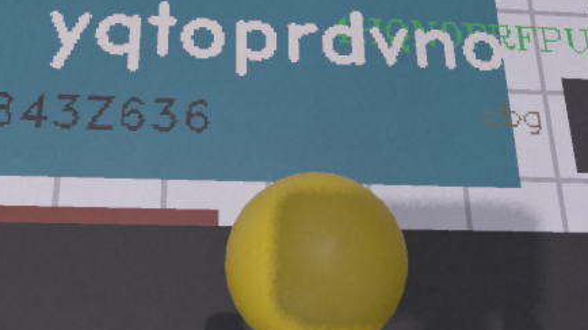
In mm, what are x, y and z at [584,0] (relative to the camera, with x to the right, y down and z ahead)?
(95, -54, 217)

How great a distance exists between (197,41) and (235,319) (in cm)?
8.3

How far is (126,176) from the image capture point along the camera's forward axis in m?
0.17

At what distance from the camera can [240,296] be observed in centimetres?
13.9

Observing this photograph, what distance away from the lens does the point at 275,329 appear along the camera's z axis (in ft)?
0.45

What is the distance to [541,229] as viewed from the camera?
186 millimetres

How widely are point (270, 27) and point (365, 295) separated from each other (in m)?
0.10

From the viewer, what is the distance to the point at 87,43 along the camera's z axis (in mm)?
186

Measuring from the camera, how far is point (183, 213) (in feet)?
0.56

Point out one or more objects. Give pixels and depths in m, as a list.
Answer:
- ball (316, 264): 0.129 m

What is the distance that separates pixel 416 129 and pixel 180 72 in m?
0.07

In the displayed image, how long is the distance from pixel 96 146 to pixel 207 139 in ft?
0.10

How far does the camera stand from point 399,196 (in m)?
0.18

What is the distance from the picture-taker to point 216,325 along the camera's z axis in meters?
0.16

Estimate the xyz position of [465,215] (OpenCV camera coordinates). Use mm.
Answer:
(49, 15, 184)
